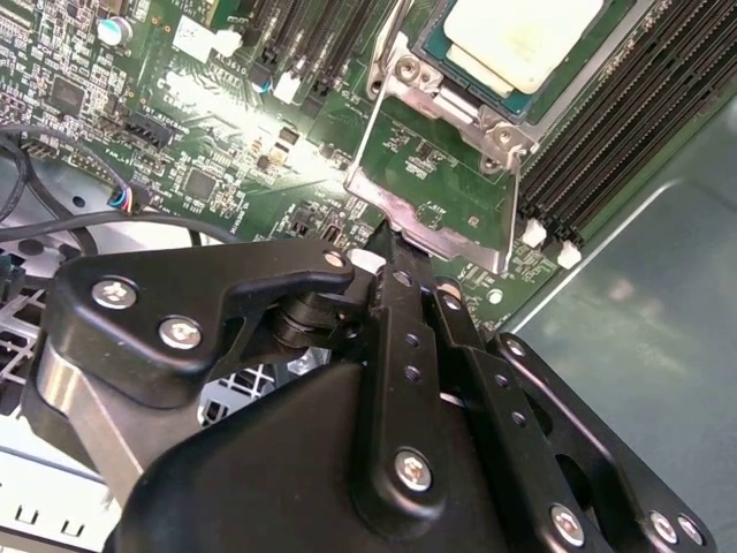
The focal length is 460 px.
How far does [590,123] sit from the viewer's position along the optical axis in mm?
179

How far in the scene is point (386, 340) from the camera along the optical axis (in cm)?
8.8

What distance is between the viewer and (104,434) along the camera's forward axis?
6.4cm

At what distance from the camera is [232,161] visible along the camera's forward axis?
0.192 metres

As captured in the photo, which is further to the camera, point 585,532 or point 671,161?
point 671,161

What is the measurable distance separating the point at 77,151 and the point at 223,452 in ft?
0.598

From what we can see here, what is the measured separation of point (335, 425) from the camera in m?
0.072

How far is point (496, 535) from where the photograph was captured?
6.7 cm

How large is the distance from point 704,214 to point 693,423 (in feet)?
0.525

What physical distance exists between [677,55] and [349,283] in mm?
151

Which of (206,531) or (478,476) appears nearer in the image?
(206,531)

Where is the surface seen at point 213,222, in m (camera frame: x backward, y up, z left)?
(-0.207, 0.023, 0.069)

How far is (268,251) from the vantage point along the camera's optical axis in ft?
0.342

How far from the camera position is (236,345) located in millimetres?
96

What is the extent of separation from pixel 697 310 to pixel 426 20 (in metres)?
0.174

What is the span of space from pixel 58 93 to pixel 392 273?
0.153 meters

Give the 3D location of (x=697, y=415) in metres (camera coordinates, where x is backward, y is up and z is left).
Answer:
(-0.259, -0.081, -0.190)

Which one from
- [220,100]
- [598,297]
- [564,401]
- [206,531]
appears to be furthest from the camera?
[598,297]

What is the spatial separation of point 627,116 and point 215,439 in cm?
19.0

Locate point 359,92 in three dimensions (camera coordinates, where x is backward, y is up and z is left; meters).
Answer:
(-0.176, 0.070, 0.002)

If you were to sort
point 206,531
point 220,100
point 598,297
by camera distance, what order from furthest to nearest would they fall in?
point 598,297 > point 220,100 > point 206,531

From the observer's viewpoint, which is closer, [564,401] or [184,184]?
[564,401]

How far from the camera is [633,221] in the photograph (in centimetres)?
19.4
